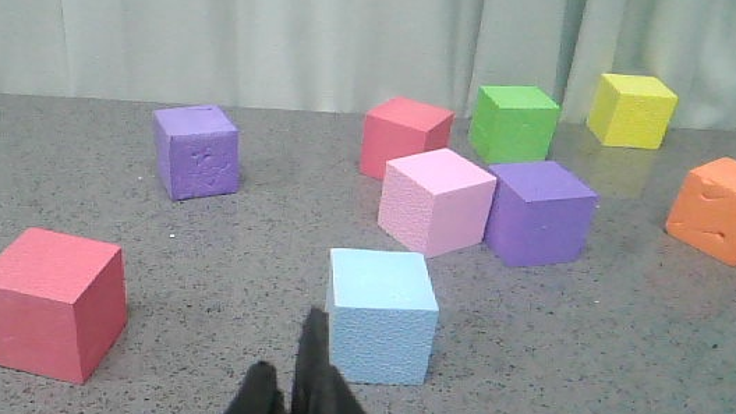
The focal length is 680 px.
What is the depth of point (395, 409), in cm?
40.1
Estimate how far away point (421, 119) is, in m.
0.61
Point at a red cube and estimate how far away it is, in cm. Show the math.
Pixel: (50, 294)
Endpoints: (34, 372), (63, 235)
Size in the image = √((63 - 34)² + (372 - 235)²) = 140 px
Actual size ≈ 8.3 cm
Distance from the camera = focal length × actual size / size in the image = 680 × 8.3 / 140 = 40.3 cm
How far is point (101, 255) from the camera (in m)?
0.41
